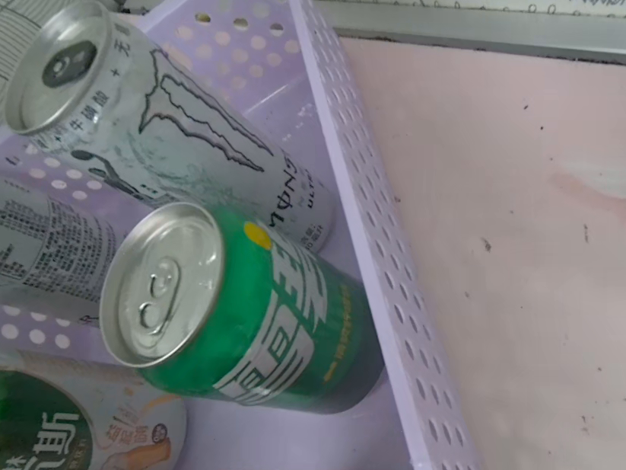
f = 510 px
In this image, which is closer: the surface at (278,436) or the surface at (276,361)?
the surface at (276,361)
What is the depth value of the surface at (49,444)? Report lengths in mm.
roughly 253 millimetres
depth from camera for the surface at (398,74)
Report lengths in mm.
roughly 321 millimetres
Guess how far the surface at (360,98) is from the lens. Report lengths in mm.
roughly 330 millimetres
